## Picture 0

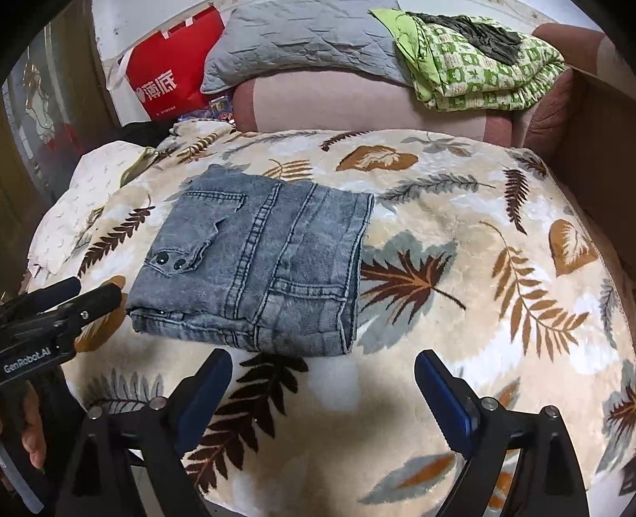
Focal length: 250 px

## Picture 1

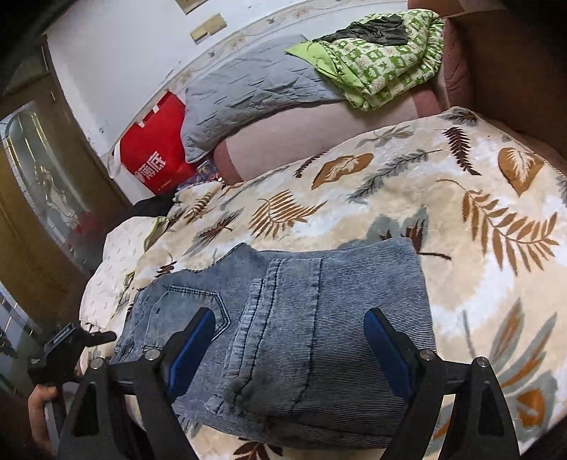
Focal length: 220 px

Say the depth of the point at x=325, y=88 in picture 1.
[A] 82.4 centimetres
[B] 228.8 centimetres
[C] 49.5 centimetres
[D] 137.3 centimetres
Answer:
C
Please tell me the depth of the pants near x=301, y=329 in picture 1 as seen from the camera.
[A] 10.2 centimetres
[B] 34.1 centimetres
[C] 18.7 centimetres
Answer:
C
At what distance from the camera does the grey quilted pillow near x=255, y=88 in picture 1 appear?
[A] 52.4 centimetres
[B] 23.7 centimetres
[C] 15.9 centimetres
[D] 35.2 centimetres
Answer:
A
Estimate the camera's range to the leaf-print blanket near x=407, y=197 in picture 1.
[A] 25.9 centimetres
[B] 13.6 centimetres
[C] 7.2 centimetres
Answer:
A
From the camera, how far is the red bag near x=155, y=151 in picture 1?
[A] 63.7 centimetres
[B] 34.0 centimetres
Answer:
A
